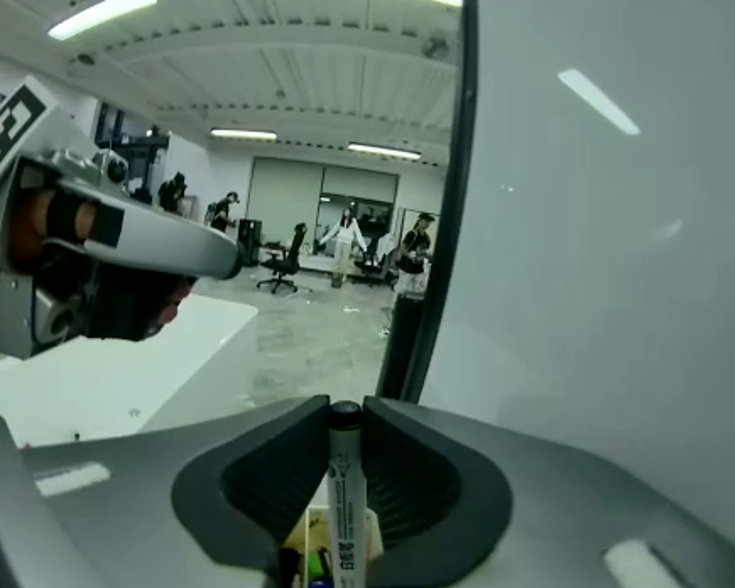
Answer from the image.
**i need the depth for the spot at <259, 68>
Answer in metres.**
2.106

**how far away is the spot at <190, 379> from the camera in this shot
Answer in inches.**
33.2

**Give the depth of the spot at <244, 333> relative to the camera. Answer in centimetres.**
140.2

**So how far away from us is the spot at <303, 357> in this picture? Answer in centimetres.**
224.2

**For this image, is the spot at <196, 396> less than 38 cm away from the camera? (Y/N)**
N

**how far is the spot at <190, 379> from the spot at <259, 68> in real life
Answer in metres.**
3.188

